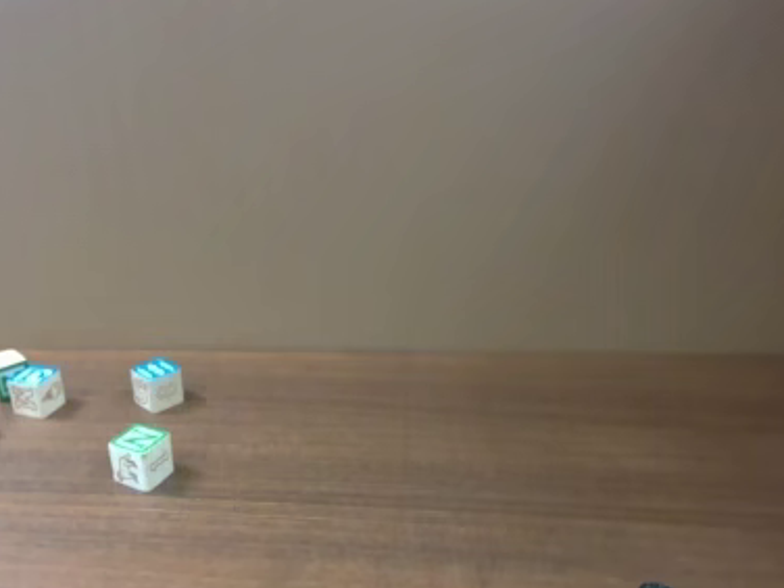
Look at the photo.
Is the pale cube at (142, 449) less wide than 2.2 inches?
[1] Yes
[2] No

1

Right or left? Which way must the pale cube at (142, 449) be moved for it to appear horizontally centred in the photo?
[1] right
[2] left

1

